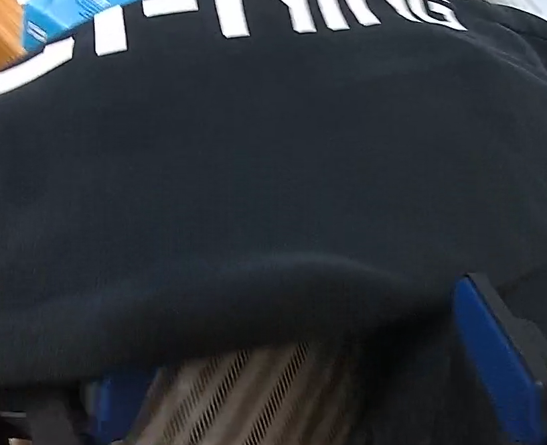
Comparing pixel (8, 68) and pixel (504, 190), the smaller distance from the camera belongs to pixel (8, 68).
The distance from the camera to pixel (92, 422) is 3 inches.
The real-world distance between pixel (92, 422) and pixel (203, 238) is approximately 2 inches.
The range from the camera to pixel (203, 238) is 4 inches.
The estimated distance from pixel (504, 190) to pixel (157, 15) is 6 inches.
